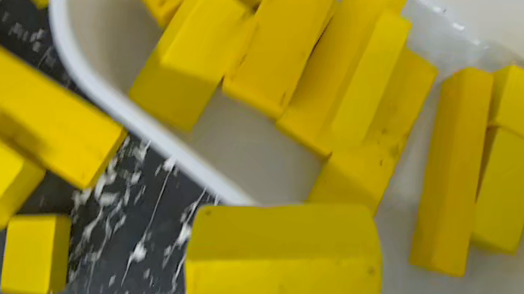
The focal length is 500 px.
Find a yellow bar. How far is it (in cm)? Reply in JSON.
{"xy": [462, 113], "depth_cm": 23.6}
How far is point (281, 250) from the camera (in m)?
0.07
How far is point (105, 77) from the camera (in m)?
0.19
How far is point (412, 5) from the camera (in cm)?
27.6
